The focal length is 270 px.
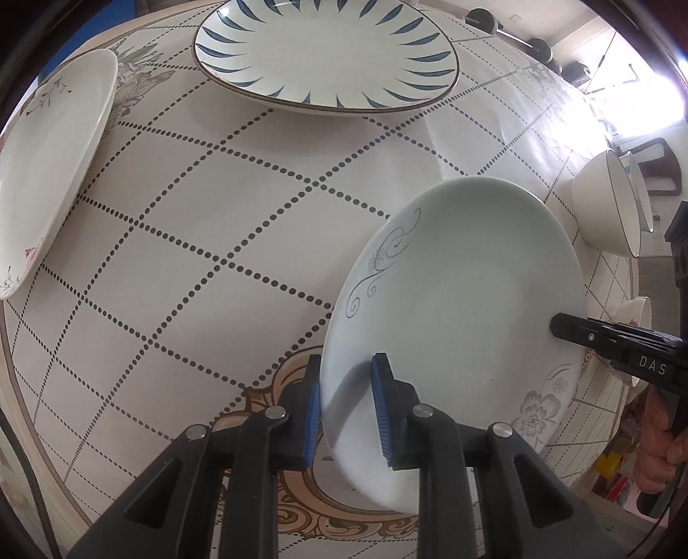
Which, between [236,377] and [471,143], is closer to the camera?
[236,377]

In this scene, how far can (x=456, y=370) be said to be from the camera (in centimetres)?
14.5

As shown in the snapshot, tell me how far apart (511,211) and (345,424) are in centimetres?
14.0

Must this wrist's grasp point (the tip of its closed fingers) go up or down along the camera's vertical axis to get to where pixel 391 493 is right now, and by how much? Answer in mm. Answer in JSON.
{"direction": "down", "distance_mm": 67}

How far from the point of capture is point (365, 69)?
13.2cm

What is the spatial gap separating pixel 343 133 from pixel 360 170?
0.085 ft

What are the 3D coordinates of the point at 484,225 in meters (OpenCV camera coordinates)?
(0.078, -0.038, 0.129)

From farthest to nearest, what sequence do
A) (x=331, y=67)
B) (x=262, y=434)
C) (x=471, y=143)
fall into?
1. (x=471, y=143)
2. (x=331, y=67)
3. (x=262, y=434)

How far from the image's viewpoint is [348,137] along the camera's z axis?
13.2cm

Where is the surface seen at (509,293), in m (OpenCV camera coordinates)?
(0.108, 0.001, 0.149)

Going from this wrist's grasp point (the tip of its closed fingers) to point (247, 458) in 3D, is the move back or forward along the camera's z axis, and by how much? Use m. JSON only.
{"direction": "back", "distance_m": 0.075}

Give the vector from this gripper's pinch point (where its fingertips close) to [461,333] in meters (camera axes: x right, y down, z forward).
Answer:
(0.069, -0.011, 0.014)

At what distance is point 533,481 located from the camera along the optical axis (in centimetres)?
4.4

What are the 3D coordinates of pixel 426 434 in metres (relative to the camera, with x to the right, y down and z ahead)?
(0.024, 0.041, 0.066)

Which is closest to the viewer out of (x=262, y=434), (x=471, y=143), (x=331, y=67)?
(x=262, y=434)

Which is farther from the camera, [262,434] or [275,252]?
[275,252]

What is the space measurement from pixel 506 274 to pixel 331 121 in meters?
0.142

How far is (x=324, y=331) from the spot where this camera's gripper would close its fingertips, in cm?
1.8

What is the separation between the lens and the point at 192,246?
11.7cm

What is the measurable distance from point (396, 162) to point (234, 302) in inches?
4.62

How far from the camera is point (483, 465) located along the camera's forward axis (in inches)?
2.36

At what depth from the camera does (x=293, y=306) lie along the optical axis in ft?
0.421

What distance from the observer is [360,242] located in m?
0.135

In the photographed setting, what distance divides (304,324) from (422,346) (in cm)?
6.4

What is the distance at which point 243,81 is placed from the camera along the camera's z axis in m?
0.109

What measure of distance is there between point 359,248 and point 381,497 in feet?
0.420
